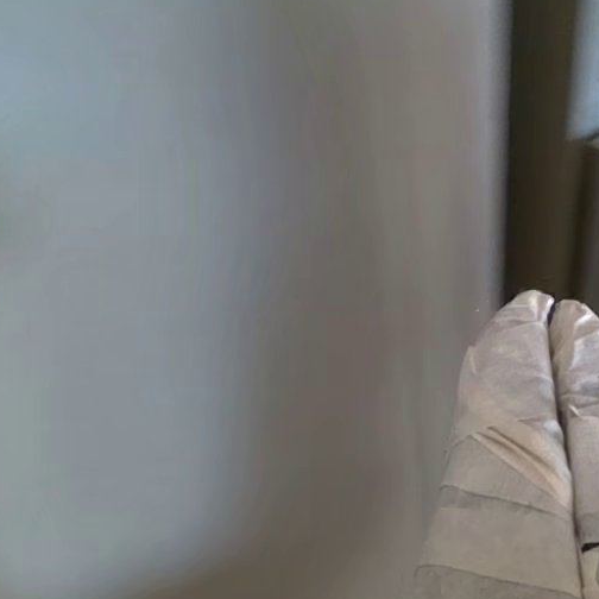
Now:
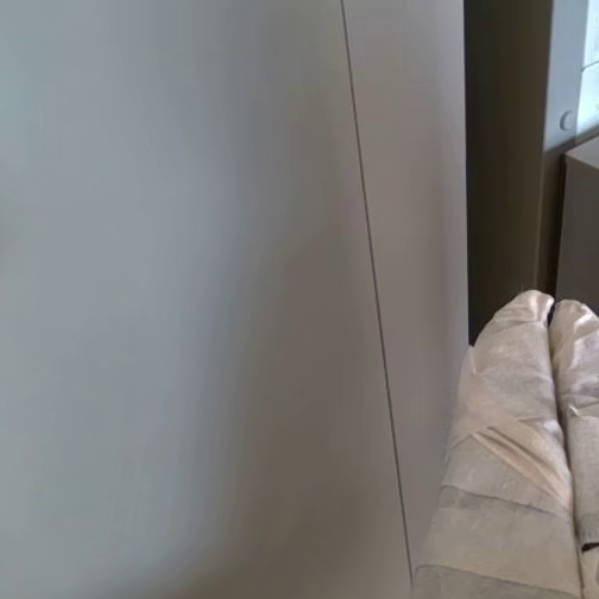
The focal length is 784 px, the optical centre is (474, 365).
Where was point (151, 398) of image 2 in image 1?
[183, 375]
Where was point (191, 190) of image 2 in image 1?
[228, 172]
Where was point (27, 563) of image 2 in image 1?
[61, 533]
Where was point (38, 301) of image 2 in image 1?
[79, 275]
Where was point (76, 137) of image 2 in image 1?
[121, 116]
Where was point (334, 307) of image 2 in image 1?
[362, 291]
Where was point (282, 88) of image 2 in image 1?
[318, 73]
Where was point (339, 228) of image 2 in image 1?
[369, 213]
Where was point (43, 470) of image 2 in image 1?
[78, 441]
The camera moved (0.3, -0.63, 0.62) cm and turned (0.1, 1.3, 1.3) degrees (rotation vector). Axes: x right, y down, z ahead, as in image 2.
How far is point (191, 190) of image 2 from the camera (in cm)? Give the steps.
In image 1: (228, 172)
Lens distortion: small
With the camera's turn undone = (228, 172) rotated by (-0.1, -1.3, -1.3) degrees = (204, 178)
Disparity in x = 204 - 191 = 13 px
Pixels from centre = 204 - 474 = -270 px
Depth = (focal length * move right - pixels from centre * move ahead) / disparity = (784 * 0.3 - (-270) * 0.62) / 13 = (235.2 - (-167.4)) / 13 = 402.6 / 13 = 31.0 cm
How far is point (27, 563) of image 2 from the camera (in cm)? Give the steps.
In image 1: (61, 533)
Lens distortion: small
With the camera's turn undone = (61, 533) rotated by (-0.1, -1.3, -1.3) degrees = (42, 546)
Disparity in y = 546 - 563 = -17 px
Pixels from centre = 546 - 365 = 181 px
Depth = (focal length * move down - pixels from centre * move ahead) / disparity = (784 * (-0.63) - 181 * 0.62) / (-17) = (-493.92 - 112.22) / (-17) = -606.14 / (-17) = 35.7 cm
